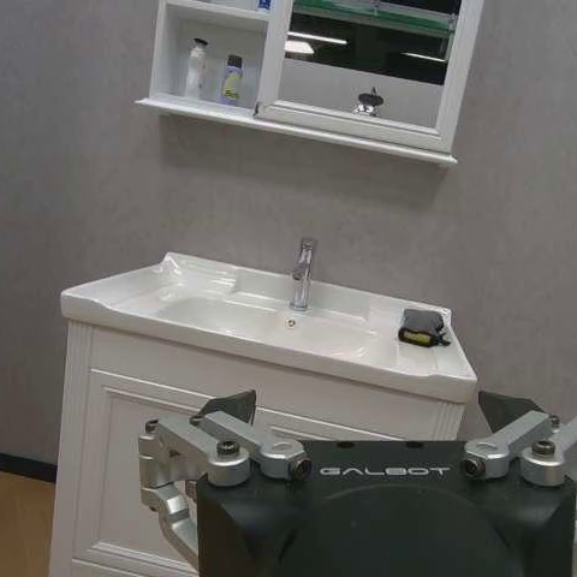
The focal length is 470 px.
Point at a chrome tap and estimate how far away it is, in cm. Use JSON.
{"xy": [301, 273], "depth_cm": 117.5}
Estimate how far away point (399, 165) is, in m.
1.210
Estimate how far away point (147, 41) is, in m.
1.216
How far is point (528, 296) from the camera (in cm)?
124.7
